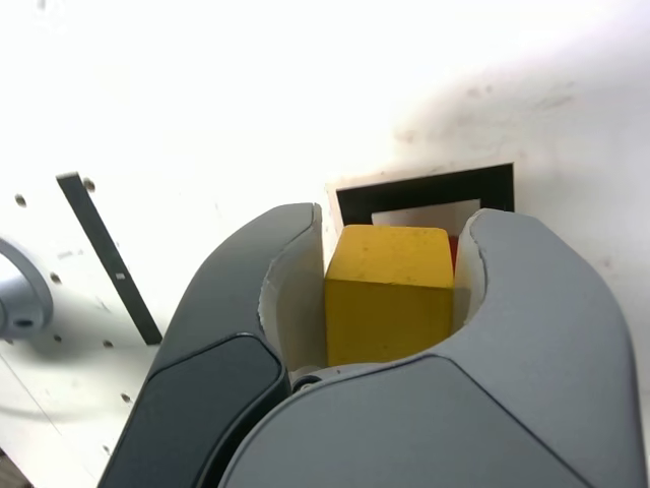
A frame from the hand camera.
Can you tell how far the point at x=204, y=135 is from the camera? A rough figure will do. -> Roughly 0.24 meters from the viewpoint.
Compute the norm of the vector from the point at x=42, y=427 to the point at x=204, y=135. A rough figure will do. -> Around 0.40 meters, point to point.
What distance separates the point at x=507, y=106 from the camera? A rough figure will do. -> Looks like 0.20 meters.
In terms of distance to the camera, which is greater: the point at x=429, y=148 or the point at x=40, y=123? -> My answer is the point at x=40, y=123.
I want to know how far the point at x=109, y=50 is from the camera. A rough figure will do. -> Looks like 0.22 meters.
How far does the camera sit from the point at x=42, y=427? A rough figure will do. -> Maybe 0.43 meters.
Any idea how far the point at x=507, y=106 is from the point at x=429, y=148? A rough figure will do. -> It's about 0.04 meters.
